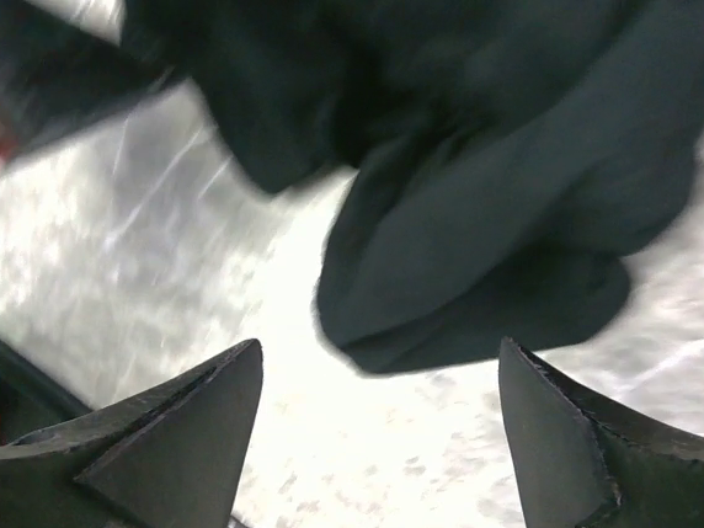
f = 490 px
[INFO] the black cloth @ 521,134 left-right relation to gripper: right
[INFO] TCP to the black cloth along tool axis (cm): 8
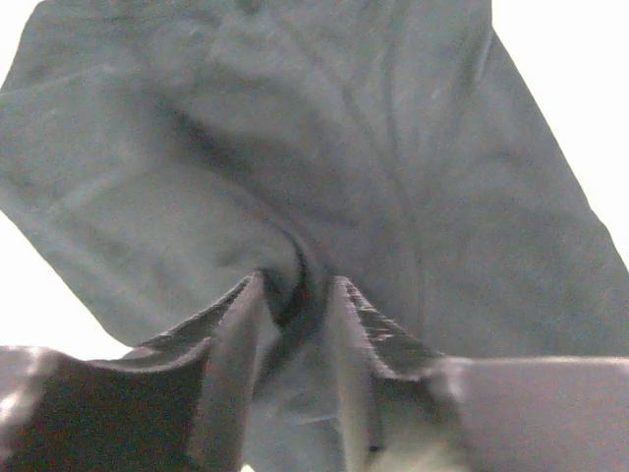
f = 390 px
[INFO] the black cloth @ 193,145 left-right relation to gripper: left
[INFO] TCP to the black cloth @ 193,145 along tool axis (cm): 7
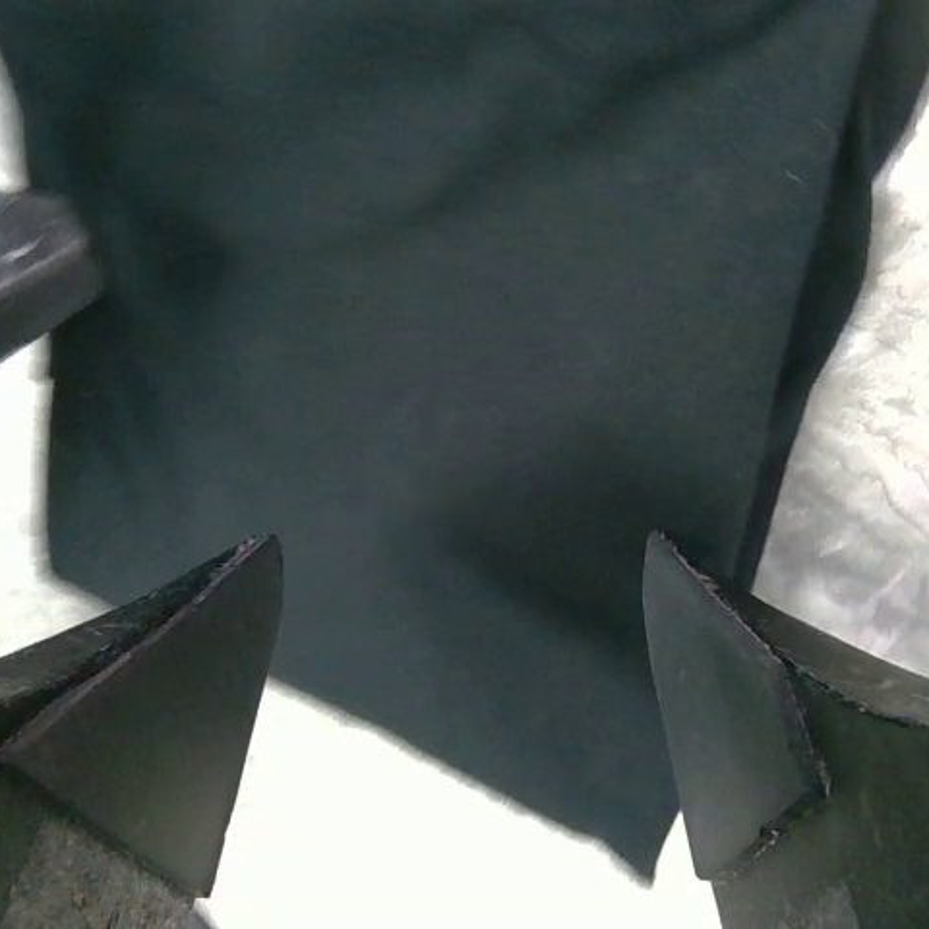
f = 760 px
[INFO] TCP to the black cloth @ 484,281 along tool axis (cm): 7
